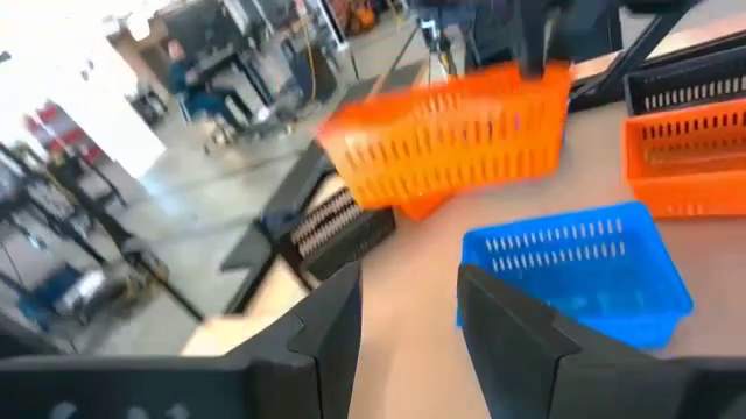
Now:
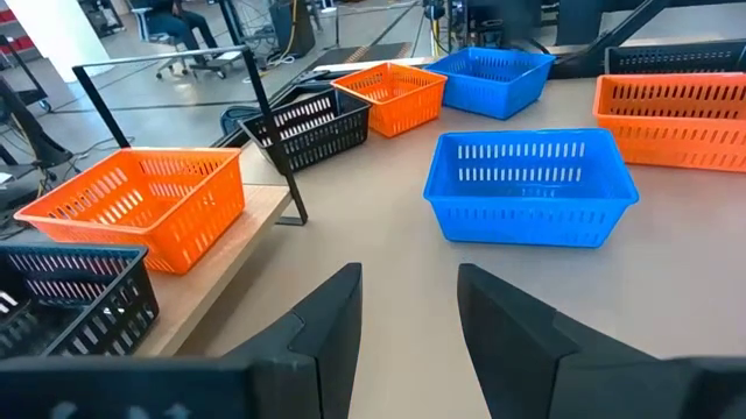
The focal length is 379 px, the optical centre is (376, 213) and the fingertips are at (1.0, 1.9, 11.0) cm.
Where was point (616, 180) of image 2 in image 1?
[664, 277]
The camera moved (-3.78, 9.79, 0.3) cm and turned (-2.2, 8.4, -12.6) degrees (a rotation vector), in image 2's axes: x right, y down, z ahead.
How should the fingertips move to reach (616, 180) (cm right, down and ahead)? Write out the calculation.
Match in image 1: (664, 277)
Lens distortion: small
With the camera's turn undone = (664, 277) rotated by (2.2, -8.4, 12.6) degrees = (566, 307)
Parallax in y = 307 - 180 = 127 px
Pixels from centre = 307 - 213 = 94 px
Depth = (focal length * move down - pixels from centre * move ahead) / parallax = (379 * 9.79 - 94 * 0.3) / 127 = (3710.41 - 28.2) / 127 = 3682.21 / 127 = 29.0 cm
Right of the camera ~ 18.6 cm
Down from the camera ~ -2.5 cm
Offset = (right, down, depth) - fingertips = (18.6, -2.5, 29.0) - (1.0, 1.9, 11.0) = (17.6, -4.4, 18.0) cm
Would closing now pinch that exact spot? no
